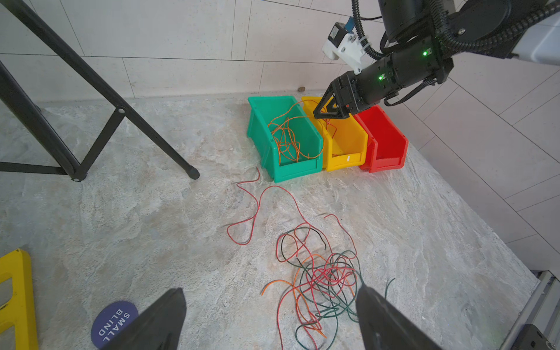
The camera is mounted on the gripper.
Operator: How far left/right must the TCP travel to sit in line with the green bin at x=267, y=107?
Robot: Left: 1.2 cm.
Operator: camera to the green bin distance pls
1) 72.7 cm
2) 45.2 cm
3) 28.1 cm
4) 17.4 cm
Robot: 2
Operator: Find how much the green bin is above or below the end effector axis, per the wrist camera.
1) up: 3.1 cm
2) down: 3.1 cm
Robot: 1
